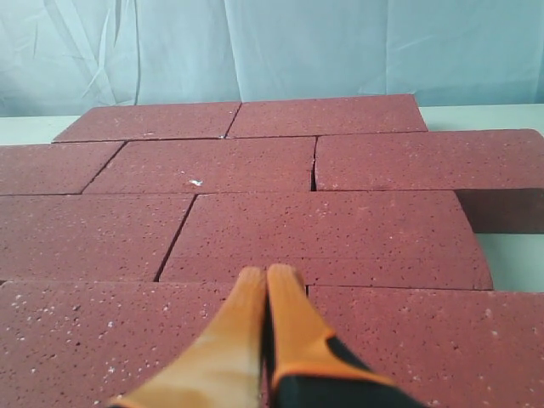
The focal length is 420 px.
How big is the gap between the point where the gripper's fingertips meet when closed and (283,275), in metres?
0.016

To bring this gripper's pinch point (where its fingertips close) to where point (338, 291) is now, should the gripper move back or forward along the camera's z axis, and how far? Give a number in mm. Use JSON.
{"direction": "forward", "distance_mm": 166}

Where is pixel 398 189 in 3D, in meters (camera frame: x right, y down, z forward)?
(0.116, 0.003, 0.382)

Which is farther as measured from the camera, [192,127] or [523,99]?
[523,99]

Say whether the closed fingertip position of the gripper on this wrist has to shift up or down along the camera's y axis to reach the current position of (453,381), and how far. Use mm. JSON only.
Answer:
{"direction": "down", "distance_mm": 73}

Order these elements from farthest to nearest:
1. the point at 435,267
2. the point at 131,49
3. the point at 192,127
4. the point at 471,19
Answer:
the point at 131,49, the point at 471,19, the point at 192,127, the point at 435,267

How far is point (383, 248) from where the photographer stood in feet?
1.043

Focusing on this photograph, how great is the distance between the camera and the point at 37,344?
27.4cm

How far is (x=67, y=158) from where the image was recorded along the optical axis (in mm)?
502

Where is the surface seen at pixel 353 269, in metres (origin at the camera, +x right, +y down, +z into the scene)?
(0.060, 0.060, 0.303)

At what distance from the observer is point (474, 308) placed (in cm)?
26.5

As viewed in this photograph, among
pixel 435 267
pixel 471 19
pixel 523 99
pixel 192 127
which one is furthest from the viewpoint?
pixel 523 99

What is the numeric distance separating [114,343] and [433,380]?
0.192 metres

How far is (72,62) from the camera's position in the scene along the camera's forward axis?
0.736 meters

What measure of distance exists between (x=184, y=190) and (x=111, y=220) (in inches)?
2.85

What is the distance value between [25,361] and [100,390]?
0.060 m

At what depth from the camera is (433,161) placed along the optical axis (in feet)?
1.368

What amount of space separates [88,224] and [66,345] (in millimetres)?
135

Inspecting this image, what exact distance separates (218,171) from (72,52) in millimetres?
454

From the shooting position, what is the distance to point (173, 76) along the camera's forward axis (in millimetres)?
714

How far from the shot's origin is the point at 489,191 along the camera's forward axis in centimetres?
37.1

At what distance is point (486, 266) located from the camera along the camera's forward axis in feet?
0.964

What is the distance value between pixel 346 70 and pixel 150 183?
0.371 metres

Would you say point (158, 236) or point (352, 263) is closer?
point (352, 263)

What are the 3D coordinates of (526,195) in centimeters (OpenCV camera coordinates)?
(22.3, 0.8, 36.9)

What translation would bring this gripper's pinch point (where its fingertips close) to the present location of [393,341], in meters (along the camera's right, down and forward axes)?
(0.074, 0.060, 0.131)
